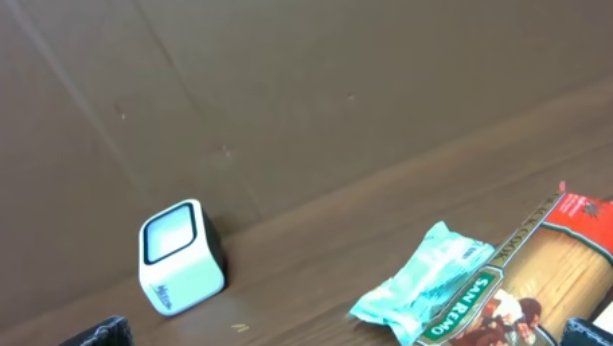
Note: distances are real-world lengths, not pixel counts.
The distance from the spot at pixel 11,54 to the spot at pixel 211,210 is 329 mm.
Of the spot at pixel 96,22 and the spot at pixel 386,232, the one with the larger depth is the spot at pixel 96,22.
Looking at the spot at pixel 211,210 and the spot at pixel 218,49, the one further back is the spot at pixel 211,210.
The spot at pixel 11,54 is at a depth of 603 mm.
